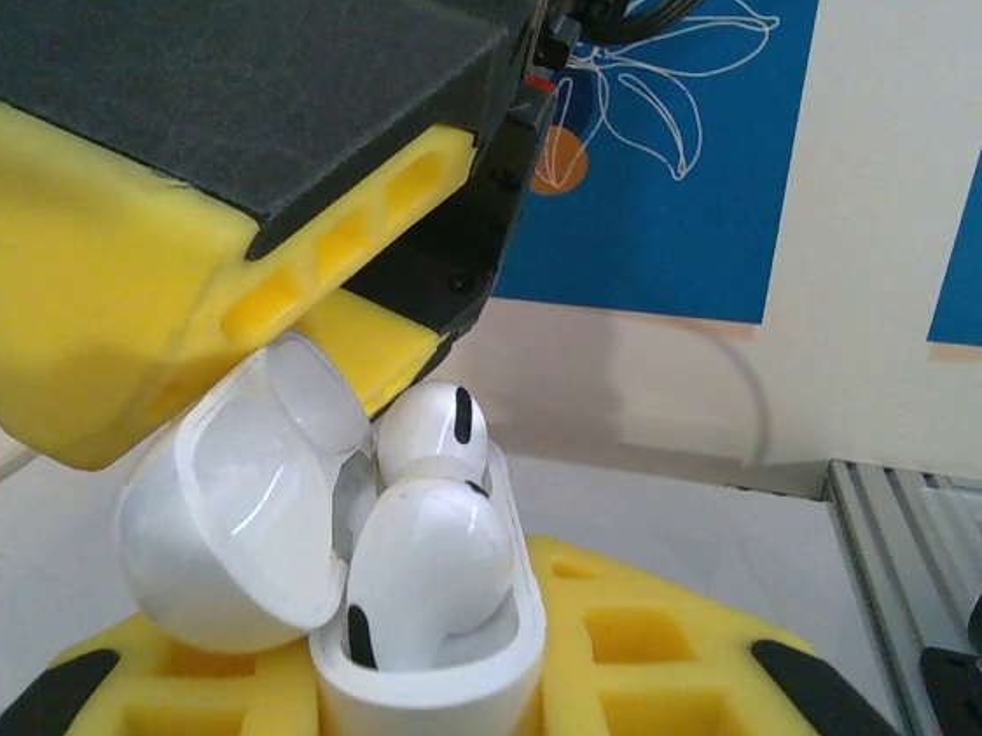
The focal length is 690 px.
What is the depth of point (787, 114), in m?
0.53
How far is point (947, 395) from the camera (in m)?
0.57
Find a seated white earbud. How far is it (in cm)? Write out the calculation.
Location: (432, 563)
Edge pixels: (350, 574), (512, 574)
Apparent size = 512 - 350 = 162 px
Physical size ≈ 1.5 cm
Distance = focal length × physical size / apparent size = 690 × 1.5 / 162 = 6.4 cm
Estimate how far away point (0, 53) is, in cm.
6.8
